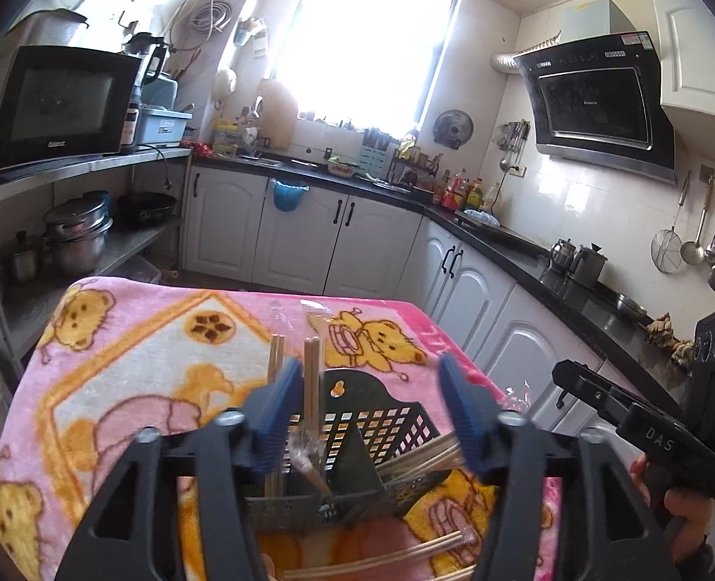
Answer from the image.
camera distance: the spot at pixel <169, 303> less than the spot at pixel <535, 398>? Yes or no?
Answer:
Yes.
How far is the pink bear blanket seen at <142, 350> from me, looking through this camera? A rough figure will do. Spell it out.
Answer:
Thirty-four centimetres.
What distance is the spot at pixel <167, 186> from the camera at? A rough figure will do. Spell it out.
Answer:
Ninety-six centimetres.
